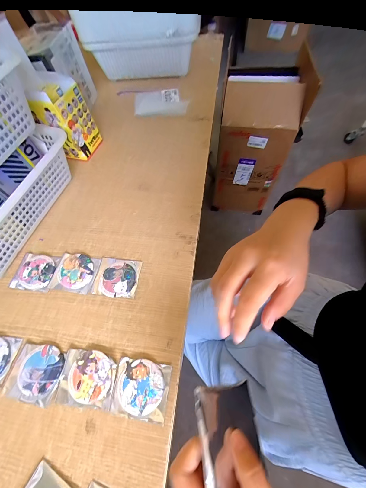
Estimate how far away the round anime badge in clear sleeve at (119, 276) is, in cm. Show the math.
Edges: (96, 274), (137, 283)
Actual size ~ 7.5 cm
Apparent size = sqrt((137 - 96)**2 + (283 - 274)**2) = 42 px
Focal length ~ 200 px
Depth = focal length * actual size / apparent size = 200 * 7.5 / 42 = 35.7 cm
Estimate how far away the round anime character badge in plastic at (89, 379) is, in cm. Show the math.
Edges: (93, 349), (81, 407)
Actual size ~ 8.4 cm
Apparent size = sqrt((93 - 81)**2 + (407 - 349)**2) = 59 px
Depth = focal length * actual size / apparent size = 200 * 8.4 / 59 = 28.5 cm
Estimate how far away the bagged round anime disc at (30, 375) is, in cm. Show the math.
Edges: (47, 344), (24, 402)
Actual size ~ 9.3 cm
Apparent size = sqrt((47 - 24)**2 + (402 - 344)**2) = 62 px
Depth = focal length * actual size / apparent size = 200 * 9.3 / 62 = 30.0 cm
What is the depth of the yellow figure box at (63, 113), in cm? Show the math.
Edges: (41, 71), (84, 160)
Actual size ~ 23.3 cm
Apparent size = sqrt((84 - 41)**2 + (160 - 71)**2) = 99 px
Depth = focal length * actual size / apparent size = 200 * 23.3 / 99 = 47.1 cm
